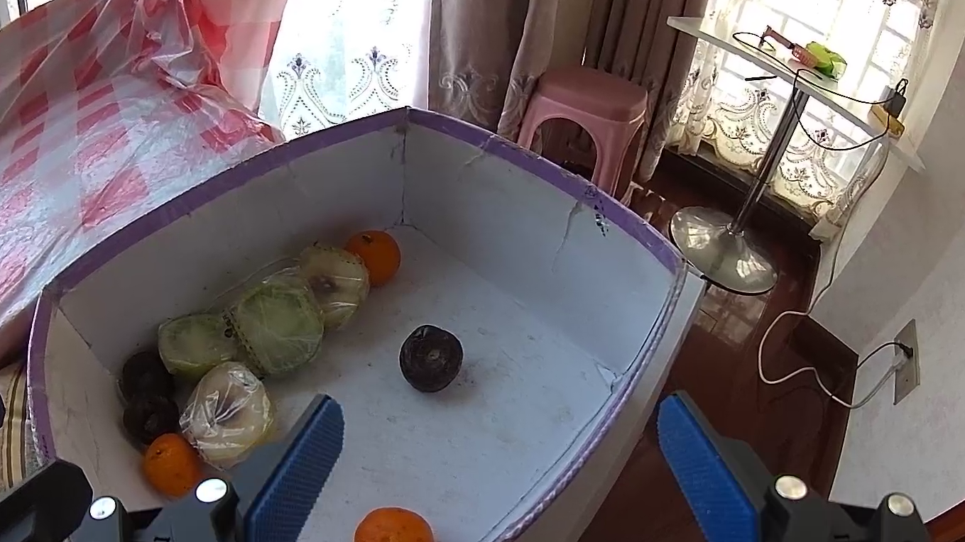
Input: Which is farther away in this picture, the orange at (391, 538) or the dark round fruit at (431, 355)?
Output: The dark round fruit.
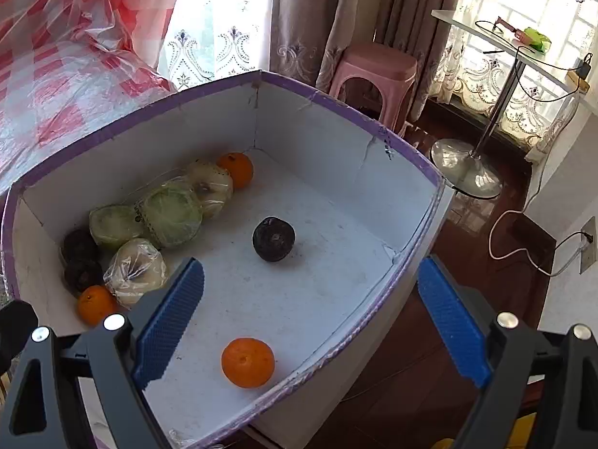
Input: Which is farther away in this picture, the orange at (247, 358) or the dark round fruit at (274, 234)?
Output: The dark round fruit.
